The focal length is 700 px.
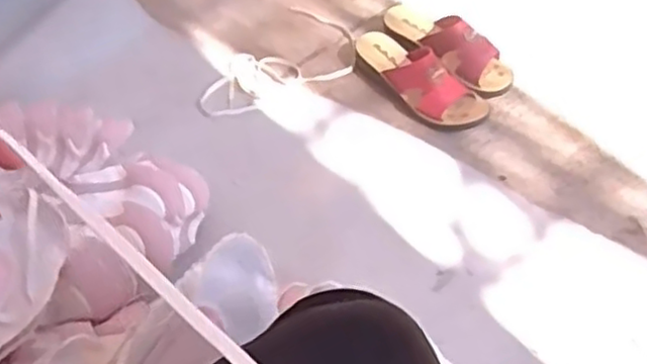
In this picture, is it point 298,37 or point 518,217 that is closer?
point 518,217

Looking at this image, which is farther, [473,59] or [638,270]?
[473,59]

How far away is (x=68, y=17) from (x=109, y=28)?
5.9 centimetres

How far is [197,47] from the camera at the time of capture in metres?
1.084

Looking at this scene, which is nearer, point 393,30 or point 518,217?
point 518,217

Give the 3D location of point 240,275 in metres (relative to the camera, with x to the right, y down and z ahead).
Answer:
(-0.073, 0.082, 0.625)

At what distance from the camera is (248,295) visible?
62.5cm

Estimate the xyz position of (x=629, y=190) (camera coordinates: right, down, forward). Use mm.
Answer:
(420, 12, 937)

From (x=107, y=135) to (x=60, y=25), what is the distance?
0.305 meters

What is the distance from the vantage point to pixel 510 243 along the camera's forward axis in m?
0.882

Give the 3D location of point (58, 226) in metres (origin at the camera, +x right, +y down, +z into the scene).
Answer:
(-0.255, 0.043, 0.695)

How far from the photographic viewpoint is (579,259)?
0.872 metres

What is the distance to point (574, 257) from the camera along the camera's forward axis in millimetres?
874

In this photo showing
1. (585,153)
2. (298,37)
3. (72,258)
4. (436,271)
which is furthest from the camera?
(298,37)

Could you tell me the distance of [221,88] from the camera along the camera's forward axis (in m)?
1.036

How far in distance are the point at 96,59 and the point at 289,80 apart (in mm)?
283

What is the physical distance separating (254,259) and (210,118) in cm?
42.9

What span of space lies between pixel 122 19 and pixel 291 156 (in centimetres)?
34.5

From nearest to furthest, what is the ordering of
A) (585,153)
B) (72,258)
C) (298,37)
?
(72,258) < (585,153) < (298,37)

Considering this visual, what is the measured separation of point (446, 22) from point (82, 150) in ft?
1.811

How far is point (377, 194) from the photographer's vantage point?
93.6cm

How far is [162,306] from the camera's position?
22.82 inches

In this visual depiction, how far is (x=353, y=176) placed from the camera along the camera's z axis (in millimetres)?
952
